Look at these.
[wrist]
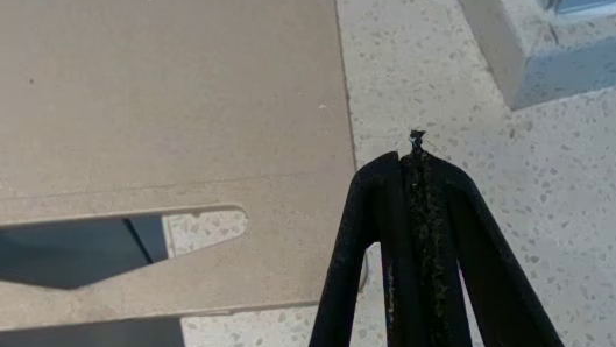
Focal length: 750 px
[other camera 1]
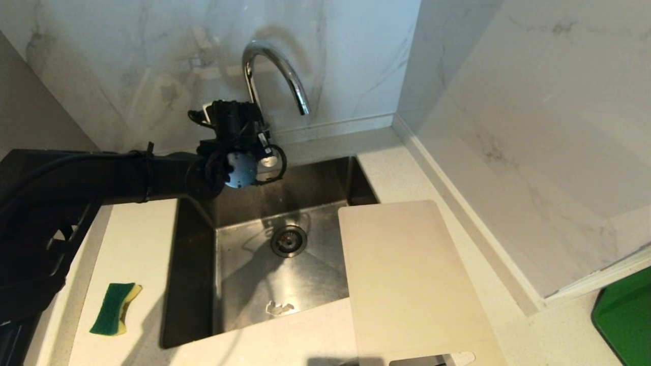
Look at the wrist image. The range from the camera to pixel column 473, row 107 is 35.0 centimeters.
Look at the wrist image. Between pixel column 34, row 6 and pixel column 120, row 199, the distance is 12.4 centimeters.
